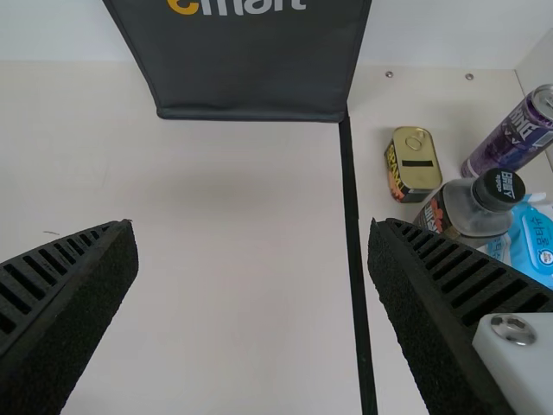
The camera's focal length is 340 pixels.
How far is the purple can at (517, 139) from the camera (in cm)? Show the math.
True size ≈ 5.7 cm
Endpoints: (500, 123), (535, 156)
Apparent size = √((535 − 500)² + (156 − 123)²) = 48 px
Distance from the camera = focal length × true size / apparent size = 340 × 5.7 / 48 = 40.4 cm
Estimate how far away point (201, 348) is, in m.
0.40
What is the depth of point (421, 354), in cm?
7.5
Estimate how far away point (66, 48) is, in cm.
57.0
